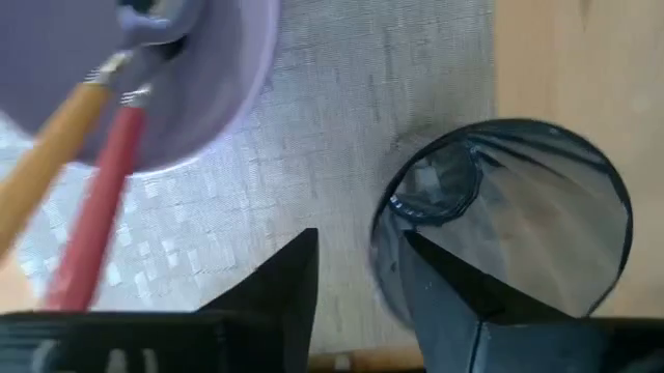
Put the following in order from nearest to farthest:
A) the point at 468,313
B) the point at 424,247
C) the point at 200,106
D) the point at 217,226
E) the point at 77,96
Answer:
the point at 468,313 < the point at 424,247 < the point at 77,96 < the point at 200,106 < the point at 217,226

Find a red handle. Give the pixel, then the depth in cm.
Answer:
(99,211), 13.3 cm

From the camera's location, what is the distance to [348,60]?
0.204 metres

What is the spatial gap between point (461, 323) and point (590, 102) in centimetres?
21.0

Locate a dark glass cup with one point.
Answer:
(519, 222)

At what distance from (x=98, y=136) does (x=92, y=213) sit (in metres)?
0.038

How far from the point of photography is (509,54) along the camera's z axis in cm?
20.1

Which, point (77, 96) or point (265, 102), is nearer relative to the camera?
point (77, 96)

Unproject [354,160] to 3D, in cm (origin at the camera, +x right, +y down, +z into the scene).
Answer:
(1.3, -1.9, 22.0)

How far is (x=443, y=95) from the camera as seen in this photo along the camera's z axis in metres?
0.208

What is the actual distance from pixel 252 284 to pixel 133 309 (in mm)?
241

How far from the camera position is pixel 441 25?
0.197m

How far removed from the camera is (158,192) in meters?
0.228

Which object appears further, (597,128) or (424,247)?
(597,128)

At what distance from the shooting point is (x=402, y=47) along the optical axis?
20.1cm

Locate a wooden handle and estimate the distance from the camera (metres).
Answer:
(52, 155), 0.129 metres

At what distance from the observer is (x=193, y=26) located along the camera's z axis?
0.190 meters

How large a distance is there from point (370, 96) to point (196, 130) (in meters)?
0.106

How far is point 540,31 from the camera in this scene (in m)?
0.197

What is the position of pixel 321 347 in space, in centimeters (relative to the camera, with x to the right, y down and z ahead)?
(-1.0, 12.2, 25.6)
